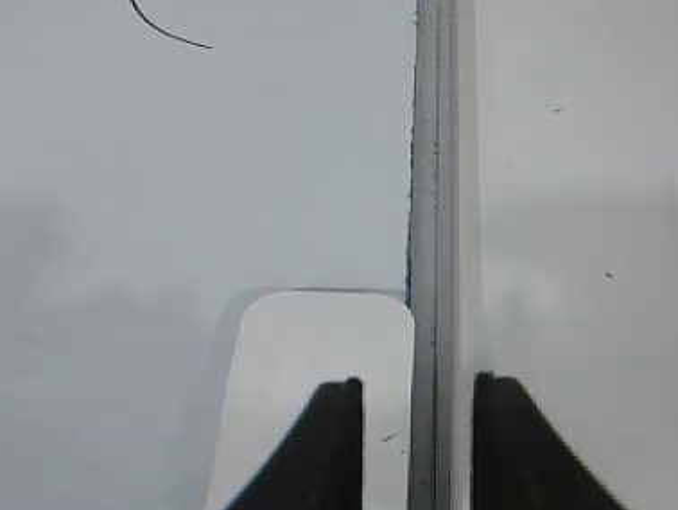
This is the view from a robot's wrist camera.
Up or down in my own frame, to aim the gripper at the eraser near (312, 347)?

down

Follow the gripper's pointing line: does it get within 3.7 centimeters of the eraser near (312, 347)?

no

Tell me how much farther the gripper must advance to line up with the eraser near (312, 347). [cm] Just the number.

16.7

